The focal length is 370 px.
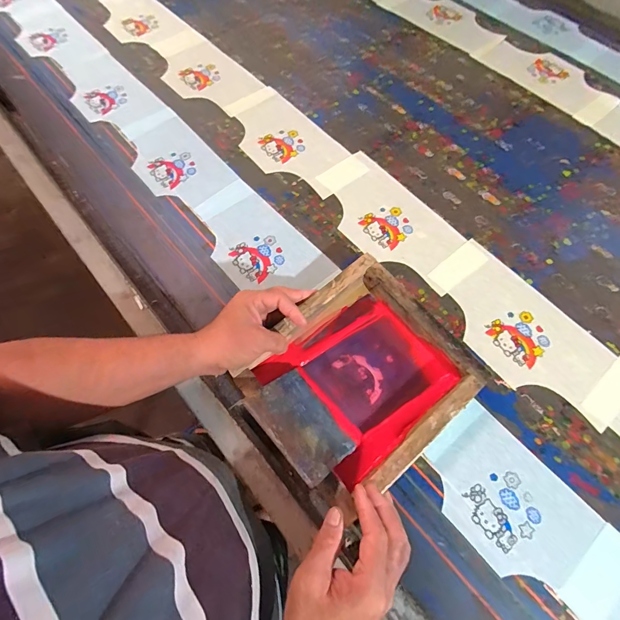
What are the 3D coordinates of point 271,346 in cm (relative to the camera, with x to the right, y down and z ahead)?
(-4.8, 4.5, 44.7)

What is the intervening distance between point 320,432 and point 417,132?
1.938 ft

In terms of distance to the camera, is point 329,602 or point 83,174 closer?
point 329,602

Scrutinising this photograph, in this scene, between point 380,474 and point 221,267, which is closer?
point 380,474

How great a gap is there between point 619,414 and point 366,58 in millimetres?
810

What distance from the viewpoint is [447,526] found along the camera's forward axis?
0.43 metres

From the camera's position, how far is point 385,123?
2.357ft

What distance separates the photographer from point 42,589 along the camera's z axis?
8.53 inches

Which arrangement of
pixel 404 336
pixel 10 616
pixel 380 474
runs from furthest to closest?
1. pixel 404 336
2. pixel 380 474
3. pixel 10 616

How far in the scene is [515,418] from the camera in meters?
0.48

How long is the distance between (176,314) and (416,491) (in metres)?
0.46

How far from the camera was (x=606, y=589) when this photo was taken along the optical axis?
407 mm

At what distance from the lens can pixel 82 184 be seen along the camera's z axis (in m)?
0.71

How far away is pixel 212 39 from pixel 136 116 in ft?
0.88

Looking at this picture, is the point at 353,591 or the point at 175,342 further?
the point at 175,342

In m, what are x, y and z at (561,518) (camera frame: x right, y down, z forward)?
(0.297, 0.247, 0.430)

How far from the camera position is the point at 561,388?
0.50 meters

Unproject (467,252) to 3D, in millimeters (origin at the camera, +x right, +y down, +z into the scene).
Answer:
(253, -93, 587)

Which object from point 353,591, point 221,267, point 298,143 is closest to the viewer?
point 353,591

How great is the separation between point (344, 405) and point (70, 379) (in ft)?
1.04

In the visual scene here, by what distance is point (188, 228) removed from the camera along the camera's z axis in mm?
612

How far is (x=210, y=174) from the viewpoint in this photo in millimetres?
654

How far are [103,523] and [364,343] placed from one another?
0.35 meters
